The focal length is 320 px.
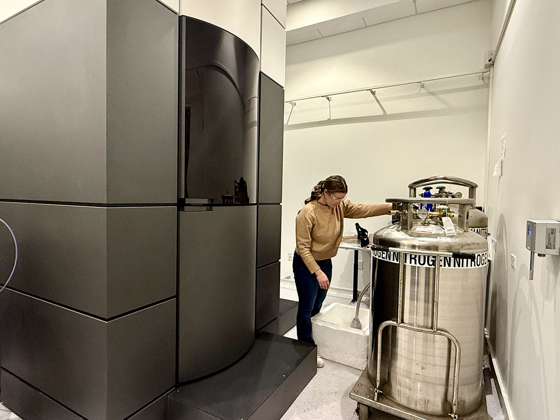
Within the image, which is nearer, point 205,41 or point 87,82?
point 87,82

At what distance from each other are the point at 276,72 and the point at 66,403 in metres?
2.54

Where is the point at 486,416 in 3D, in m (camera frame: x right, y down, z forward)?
(1.05, 1.05, 1.62)

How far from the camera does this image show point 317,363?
237cm

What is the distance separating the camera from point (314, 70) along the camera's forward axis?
438 cm

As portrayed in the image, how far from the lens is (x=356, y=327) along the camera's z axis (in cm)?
241

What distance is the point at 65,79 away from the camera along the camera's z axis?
1.45m

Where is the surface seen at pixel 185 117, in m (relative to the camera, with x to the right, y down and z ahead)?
(-0.50, -0.49, 1.69)

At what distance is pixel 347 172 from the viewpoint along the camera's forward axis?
411 centimetres

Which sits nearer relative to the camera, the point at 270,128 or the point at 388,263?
the point at 388,263

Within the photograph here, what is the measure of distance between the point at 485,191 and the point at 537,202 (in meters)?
2.14

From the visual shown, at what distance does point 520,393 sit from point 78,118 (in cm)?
246

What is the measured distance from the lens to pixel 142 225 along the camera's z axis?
1503mm

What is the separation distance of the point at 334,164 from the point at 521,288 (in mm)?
2754

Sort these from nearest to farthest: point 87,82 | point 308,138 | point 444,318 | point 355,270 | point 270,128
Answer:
1. point 87,82
2. point 444,318
3. point 270,128
4. point 355,270
5. point 308,138

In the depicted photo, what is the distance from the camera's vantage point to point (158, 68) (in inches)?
61.5

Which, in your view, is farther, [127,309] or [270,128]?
[270,128]

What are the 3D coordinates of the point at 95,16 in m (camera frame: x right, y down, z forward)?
(-0.77, -0.81, 1.33)

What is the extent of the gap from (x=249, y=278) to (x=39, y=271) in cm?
116

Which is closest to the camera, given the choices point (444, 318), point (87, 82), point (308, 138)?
point (87, 82)

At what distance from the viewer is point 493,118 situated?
10.2 ft

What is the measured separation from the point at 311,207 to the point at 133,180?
52.9 inches

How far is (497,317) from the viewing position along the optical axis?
7.66 ft
